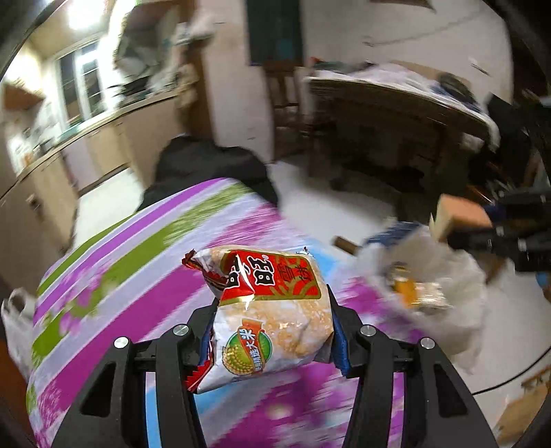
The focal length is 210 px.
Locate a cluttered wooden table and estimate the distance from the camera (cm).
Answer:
(396,103), 55.7 cm

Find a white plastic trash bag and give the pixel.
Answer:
(437, 296)

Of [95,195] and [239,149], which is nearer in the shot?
[239,149]

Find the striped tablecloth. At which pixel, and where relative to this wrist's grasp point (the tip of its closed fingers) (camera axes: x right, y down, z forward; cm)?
(145, 276), offset (-19.9, 2.9, 14.7)

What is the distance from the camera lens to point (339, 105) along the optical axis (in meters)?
0.859

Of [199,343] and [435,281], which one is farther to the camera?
[435,281]

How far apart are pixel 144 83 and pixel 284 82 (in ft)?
4.349

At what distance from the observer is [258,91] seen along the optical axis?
1345 millimetres

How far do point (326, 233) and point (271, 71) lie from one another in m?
1.301

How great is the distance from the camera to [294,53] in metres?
1.462

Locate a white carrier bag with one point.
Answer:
[17,327]

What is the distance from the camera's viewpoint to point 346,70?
4.339 ft

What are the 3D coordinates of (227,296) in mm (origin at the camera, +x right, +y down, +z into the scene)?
(-17, 22, 74)

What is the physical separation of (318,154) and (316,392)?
1.964m

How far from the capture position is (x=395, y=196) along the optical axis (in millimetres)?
1068

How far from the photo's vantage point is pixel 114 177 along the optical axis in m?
2.117

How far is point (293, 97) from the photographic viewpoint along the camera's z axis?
1.542m

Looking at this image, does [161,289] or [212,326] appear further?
[161,289]

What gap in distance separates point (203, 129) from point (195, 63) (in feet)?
1.617

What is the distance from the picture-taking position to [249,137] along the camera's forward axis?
1516 mm

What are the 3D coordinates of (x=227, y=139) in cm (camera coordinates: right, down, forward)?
(-33.9, -68.7, 139.7)
